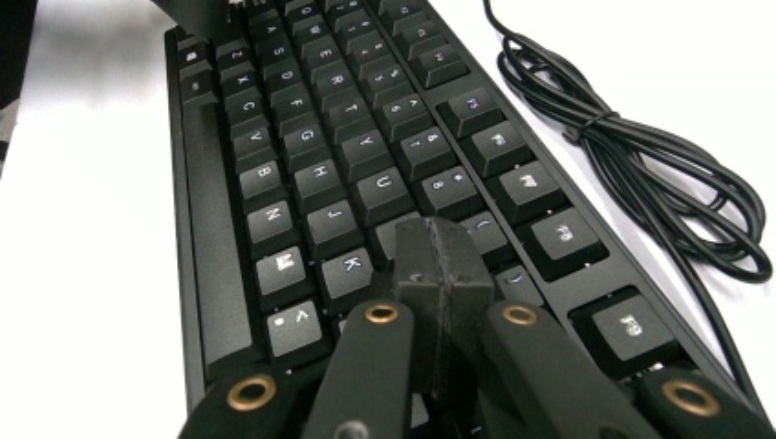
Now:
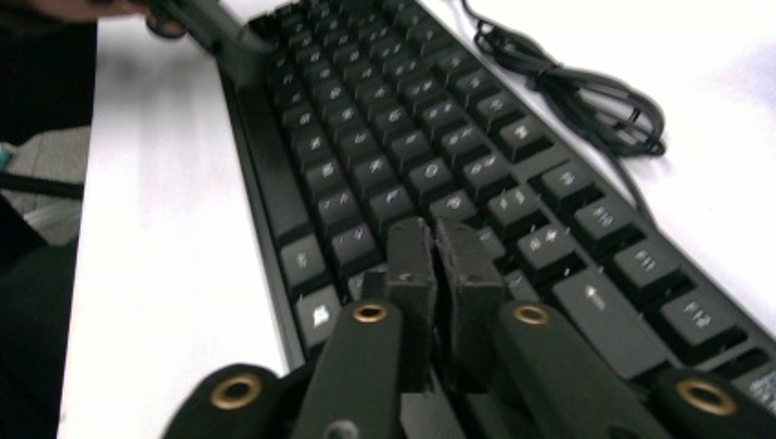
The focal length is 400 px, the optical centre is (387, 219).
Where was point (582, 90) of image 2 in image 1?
[646, 157]
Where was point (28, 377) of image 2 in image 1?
out of view
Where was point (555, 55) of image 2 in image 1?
[604, 91]
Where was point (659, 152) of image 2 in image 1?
[761, 274]
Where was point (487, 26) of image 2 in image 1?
[516, 44]
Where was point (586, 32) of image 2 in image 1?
[646, 58]
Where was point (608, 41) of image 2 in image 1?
[676, 74]
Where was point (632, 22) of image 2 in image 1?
[709, 49]
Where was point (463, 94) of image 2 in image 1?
[482, 156]
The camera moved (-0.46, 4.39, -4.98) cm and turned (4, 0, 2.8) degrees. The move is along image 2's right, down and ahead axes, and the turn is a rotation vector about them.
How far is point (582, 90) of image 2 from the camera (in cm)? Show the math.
Match in image 1: (646, 157)
Lens distortion: small
Corrected for the turn = (646, 157) rotated by (-4, 0, -2.8) degrees = (641, 173)
Shift in y = 173 - 90 = 83 px
Pixels from centre = 173 - 219 = -46 px
Depth = (focal length × move down - pixels from centre × move ahead) / shift = (400 × 4.39 - (-46) × (-4.98)) / 83 = (1756 - 229.08) / 83 = 1526.92 / 83 = 18.4 cm
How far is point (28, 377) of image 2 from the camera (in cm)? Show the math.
Match in image 1: out of view, so can't triangulate
Depth by eye ≈ 21.5 cm
